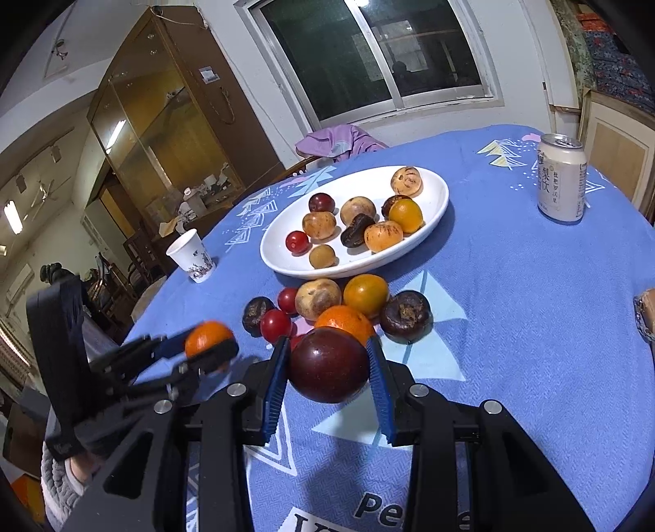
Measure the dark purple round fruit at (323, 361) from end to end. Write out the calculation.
Physical span ≈ 3.5 cm
Edge pixels: (301, 339), (355, 393)
Span in pixels = √((355 - 301)² + (393 - 339)²) = 76 px
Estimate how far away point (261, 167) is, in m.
1.35
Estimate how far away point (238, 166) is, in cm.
118.2
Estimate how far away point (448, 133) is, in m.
0.49
